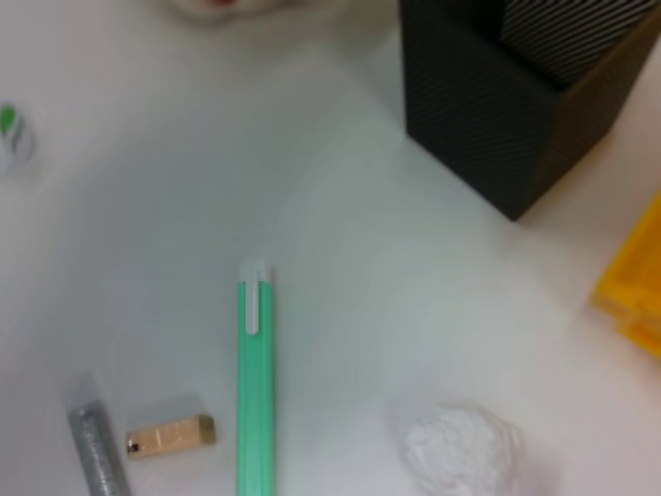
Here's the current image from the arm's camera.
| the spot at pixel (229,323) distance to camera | 12 inches |
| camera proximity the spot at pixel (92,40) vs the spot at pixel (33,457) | the spot at pixel (33,457) |
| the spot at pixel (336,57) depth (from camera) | 13 inches |
